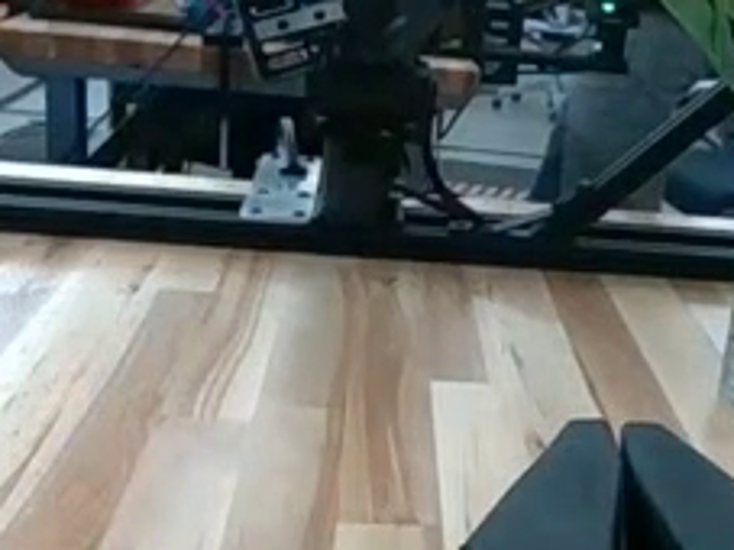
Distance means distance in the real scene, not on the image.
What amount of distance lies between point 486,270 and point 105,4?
1.451m

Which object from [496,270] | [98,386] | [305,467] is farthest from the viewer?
[496,270]

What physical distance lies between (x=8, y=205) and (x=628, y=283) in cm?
43.7

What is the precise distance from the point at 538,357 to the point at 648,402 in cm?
7.7

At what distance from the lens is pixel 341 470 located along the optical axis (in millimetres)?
478

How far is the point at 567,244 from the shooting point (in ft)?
2.512

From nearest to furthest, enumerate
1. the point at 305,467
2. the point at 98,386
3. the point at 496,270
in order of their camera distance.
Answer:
the point at 305,467, the point at 98,386, the point at 496,270

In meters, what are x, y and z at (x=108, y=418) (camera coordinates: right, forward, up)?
(-0.118, 0.515, -0.068)

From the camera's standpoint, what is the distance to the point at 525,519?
0.078 m

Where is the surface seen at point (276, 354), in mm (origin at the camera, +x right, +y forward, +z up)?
(-47, 593, -44)

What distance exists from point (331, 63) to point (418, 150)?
0.310ft

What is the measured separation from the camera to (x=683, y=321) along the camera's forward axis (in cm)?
67.2

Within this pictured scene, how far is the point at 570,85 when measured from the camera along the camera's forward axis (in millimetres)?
1895

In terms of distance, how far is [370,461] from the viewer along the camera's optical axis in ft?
1.593

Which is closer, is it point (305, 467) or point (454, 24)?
point (305, 467)

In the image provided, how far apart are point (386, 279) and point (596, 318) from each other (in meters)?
0.144

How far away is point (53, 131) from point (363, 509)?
5.478 feet

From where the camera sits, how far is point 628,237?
0.786 meters

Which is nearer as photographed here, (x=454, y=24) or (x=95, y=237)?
(x=454, y=24)

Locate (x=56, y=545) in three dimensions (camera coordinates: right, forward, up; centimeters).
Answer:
(-11.5, 41.7, -10.3)

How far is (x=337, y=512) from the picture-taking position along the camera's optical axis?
443 mm

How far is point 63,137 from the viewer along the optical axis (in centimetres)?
197.6
